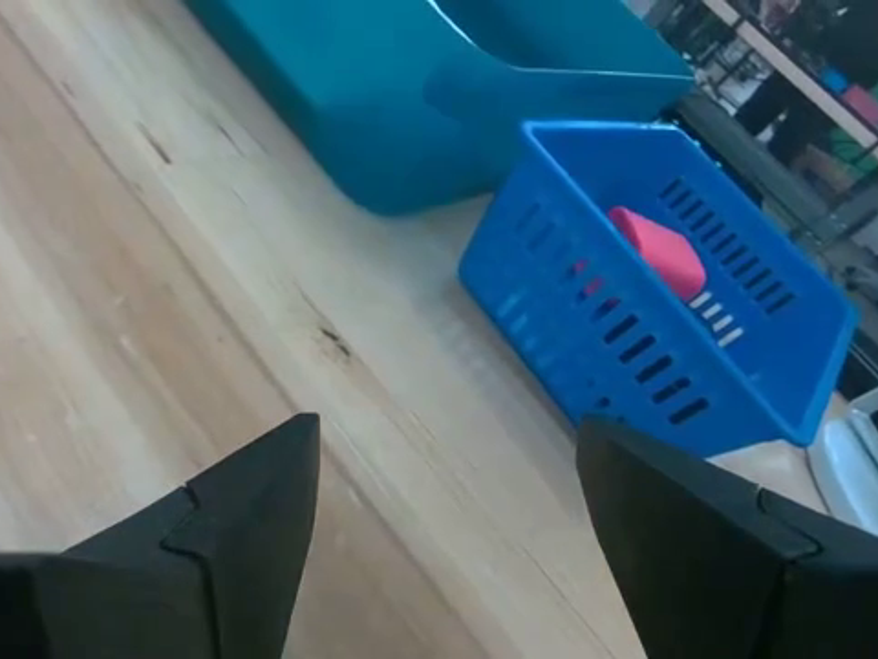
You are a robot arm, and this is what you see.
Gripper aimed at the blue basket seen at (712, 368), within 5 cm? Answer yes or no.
no

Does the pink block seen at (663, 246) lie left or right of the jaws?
right

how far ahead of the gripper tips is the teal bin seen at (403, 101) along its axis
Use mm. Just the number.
95

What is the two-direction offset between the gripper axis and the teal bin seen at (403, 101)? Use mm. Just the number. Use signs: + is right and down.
-9, -58

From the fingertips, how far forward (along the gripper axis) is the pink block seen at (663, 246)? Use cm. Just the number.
14.1

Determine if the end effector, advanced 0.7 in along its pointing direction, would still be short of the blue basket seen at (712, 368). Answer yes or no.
yes

